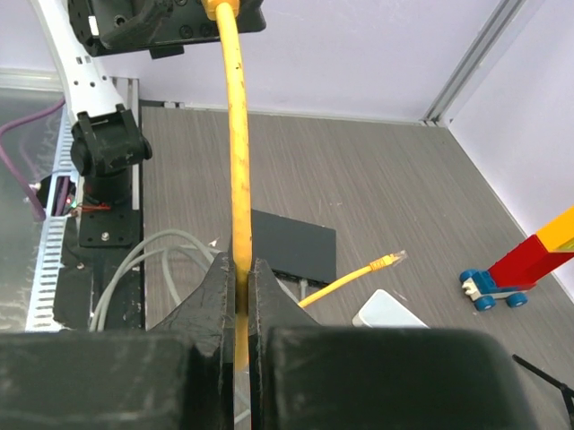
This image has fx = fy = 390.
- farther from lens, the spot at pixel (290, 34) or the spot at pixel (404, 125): The spot at pixel (404, 125)
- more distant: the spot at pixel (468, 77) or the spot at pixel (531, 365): The spot at pixel (468, 77)
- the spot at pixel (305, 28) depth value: 0.761 metres
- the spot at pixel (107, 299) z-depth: 0.456 metres
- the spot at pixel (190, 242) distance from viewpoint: 0.550 metres
